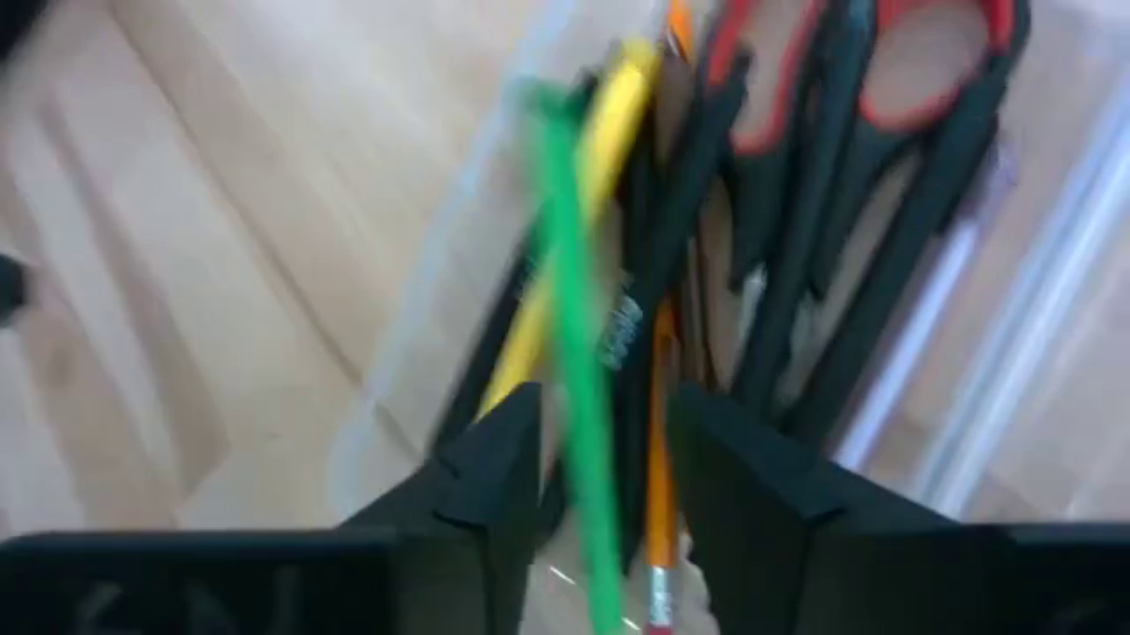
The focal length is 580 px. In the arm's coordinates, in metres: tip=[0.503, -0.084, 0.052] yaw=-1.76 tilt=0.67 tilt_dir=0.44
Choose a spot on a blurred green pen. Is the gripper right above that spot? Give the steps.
Blurred green pen: at (569, 265)
Going straight down, the gripper lands at: (687, 414)
Offset right in the picture ≈ -0.018 m
Offset up in the picture ≈ 0.035 m
Picture right, in the arm's axes = (cos(yaw), sin(yaw)) = (cos(-1.76), sin(-1.76)) = (-0.188, -0.982)
Picture up, in the arm's axes = (-sin(yaw), cos(yaw)) = (0.982, -0.188)
Move = offset right × picture right + offset up × picture up = -0.018 × (-0.188, -0.982) + 0.035 × (0.982, -0.188) = (0.038, 0.011) m
Target = tip + move = (0.503, -0.084) + (0.038, 0.011) = (0.541, -0.073) m
Distance to move = √(0.038² + 0.011²) = 0.040 m
Lined up (within 0.02 m)? 0.040 ≥ 0.02, so no
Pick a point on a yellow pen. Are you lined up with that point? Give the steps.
Yellow pen: at (610, 106)
Going straight down, the gripper lands at: (687, 414)
Offset right in the picture ≈ -0.010 m
Offset up in the picture ≈ 0.078 m
Picture right, in the arm's axes = (cos(yaw), sin(yaw)) = (cos(-1.76), sin(-1.76)) = (-0.188, -0.982)
Picture up, in the arm's axes = (-sin(yaw), cos(yaw)) = (0.982, -0.188)
Move = offset right × picture right + offset up × picture up = -0.010 × (-0.188, -0.982) + 0.078 × (0.982, -0.188) = (0.078, -0.005) m
Target = tip + move = (0.503, -0.084) + (0.078, -0.005) = (0.581, -0.089) m
Distance to move = √(0.078² + (-0.005)²) = 0.078 m
Lined up (within 0.02 m)? 0.078 ≥ 0.02, so no
